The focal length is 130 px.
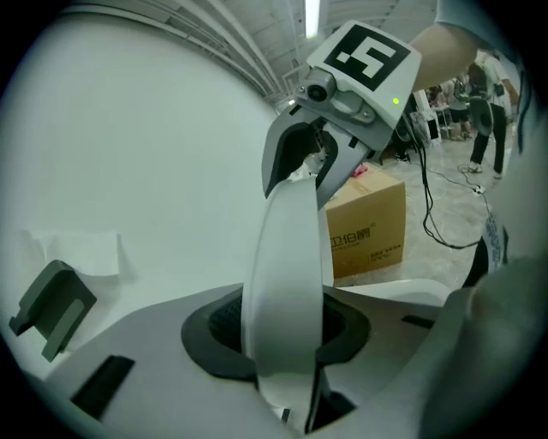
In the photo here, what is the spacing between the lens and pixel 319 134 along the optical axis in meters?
0.128

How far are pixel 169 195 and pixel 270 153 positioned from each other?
394 mm

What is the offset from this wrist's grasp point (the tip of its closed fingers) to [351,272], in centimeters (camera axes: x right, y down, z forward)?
(57.8, 36.0, 75.8)

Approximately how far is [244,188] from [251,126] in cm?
88.8

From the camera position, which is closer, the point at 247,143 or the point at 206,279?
the point at 206,279

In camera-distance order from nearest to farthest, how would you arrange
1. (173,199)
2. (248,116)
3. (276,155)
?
1. (276,155)
2. (173,199)
3. (248,116)

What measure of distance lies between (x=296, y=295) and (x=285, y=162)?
13.5 cm

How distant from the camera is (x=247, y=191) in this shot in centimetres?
74.9

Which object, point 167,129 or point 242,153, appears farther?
point 242,153

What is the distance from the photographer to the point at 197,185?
1.489 ft

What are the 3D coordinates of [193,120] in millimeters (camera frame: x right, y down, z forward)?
(-418, -506, 508)

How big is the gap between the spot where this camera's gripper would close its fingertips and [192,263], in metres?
0.369

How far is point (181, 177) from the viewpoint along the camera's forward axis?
40.1 cm

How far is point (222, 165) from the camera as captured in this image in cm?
61.8

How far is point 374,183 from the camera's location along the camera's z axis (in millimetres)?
619

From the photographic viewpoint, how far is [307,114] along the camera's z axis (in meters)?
0.111

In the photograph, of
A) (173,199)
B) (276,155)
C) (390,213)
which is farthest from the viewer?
(390,213)

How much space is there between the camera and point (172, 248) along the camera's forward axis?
0.314m

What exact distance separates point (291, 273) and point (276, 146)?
5.02 inches

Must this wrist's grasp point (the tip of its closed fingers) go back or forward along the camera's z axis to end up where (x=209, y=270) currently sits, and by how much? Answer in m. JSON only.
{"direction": "forward", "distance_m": 0.283}

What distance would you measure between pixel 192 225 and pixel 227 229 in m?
0.156

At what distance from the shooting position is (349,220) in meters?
0.662

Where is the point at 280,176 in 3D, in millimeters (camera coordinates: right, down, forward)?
(6, -49, 145)

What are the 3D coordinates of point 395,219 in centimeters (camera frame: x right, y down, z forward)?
(68.6, 0.9, 58.4)

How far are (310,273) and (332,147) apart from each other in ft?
0.381

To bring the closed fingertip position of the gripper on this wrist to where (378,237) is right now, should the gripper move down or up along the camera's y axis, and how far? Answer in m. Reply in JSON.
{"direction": "down", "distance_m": 0.067}
